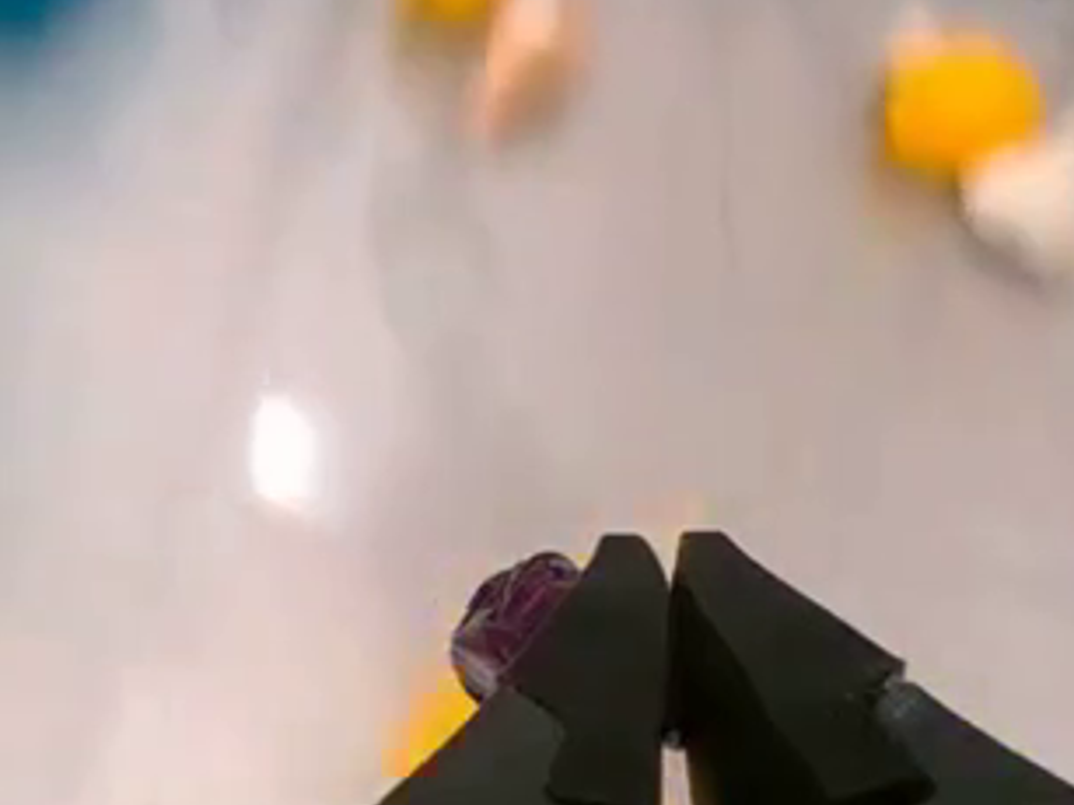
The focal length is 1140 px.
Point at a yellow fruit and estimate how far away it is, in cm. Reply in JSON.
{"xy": [963, 106], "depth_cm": 45.8}
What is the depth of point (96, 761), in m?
0.29
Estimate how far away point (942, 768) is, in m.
0.06
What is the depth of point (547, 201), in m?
0.44
